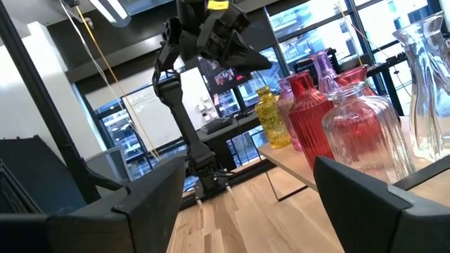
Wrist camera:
* **the vase at (419, 37) in-plane gripper correction:** 16 cm right, then 6 cm up.
* **the vase at (419, 37) distance along gripper axis:** 12 cm.
